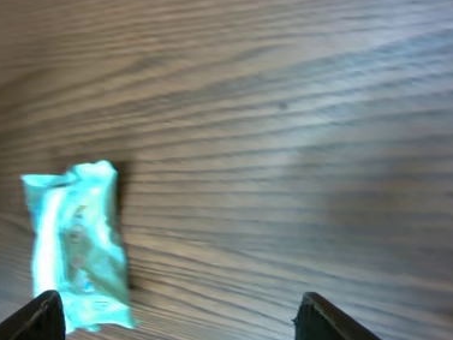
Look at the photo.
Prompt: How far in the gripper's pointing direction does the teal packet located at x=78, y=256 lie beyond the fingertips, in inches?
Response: 5.9

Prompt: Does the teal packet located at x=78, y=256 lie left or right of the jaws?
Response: left

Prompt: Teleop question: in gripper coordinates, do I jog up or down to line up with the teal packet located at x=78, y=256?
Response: down

